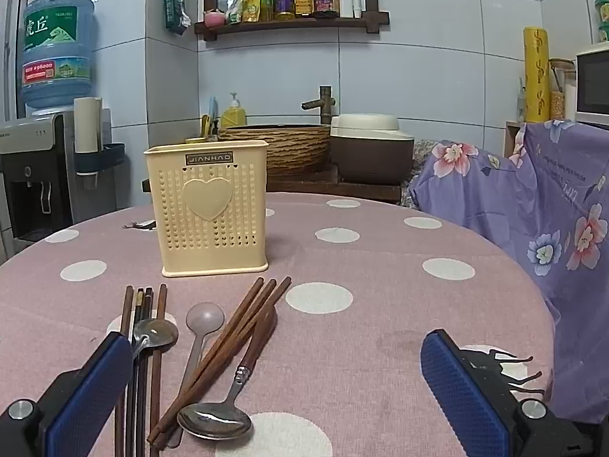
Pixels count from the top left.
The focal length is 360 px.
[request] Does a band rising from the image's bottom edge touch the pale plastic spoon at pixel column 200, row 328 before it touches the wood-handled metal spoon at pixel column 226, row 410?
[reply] No.
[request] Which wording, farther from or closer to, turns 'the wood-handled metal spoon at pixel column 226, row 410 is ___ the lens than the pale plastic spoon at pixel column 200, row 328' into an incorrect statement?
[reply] Farther from.
